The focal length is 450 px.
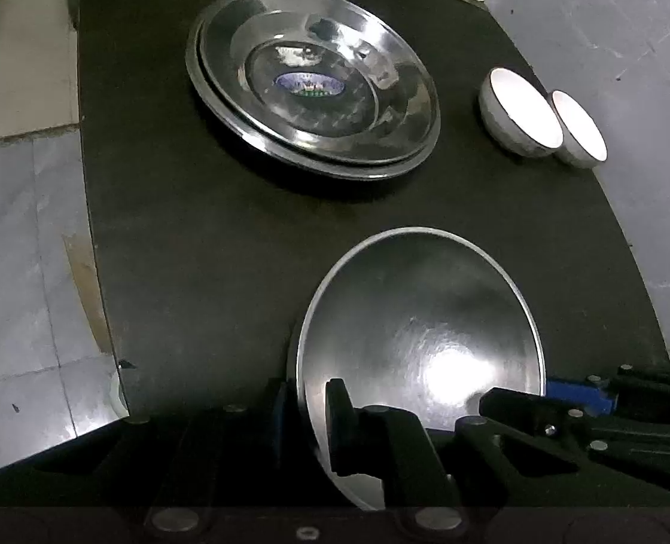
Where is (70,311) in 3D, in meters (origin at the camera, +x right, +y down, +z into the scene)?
(-0.567, 0.082, 0.840)

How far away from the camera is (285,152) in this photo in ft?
0.718

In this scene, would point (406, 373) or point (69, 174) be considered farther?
point (69, 174)

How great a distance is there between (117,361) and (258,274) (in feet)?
0.270

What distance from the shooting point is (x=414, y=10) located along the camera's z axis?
0.406 m

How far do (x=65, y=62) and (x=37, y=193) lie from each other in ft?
1.520

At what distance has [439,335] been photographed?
0.211m

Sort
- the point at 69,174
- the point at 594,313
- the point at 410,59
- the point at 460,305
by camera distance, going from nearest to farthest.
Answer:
the point at 460,305, the point at 410,59, the point at 594,313, the point at 69,174

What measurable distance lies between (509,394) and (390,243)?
0.291 feet

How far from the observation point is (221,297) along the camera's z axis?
0.210 metres

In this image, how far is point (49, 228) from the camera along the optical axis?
877 mm

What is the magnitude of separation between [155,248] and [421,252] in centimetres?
12.7

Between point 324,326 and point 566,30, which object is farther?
point 566,30

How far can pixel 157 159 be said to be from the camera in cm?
22.1

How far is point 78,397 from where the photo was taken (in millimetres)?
784

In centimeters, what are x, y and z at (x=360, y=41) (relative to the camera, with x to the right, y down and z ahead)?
(2.1, -17.1, 30.0)

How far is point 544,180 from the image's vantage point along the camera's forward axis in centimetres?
38.0

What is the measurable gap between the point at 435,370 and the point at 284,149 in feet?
0.435

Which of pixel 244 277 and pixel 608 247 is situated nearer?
pixel 244 277

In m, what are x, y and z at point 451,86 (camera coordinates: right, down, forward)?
(0.106, -0.167, 0.369)

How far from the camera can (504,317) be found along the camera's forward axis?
21.4 cm

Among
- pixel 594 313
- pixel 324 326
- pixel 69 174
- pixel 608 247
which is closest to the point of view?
pixel 324 326

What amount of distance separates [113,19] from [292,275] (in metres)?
0.219
